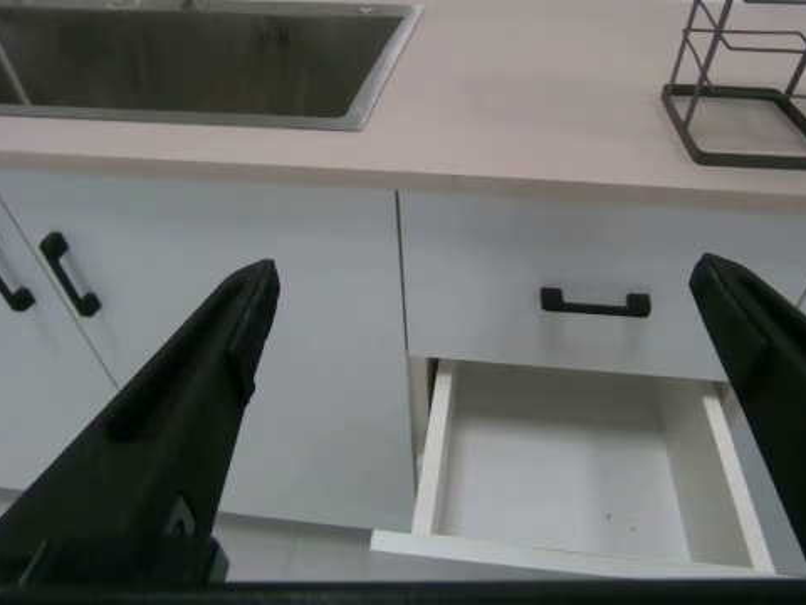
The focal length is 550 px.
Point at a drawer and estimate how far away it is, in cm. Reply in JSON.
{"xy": [580, 479], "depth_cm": 67.6}
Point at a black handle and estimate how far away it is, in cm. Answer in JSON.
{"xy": [54, 244], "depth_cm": 52.3}
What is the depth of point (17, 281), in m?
0.579
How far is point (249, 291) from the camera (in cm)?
11.4
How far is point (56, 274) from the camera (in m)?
0.534
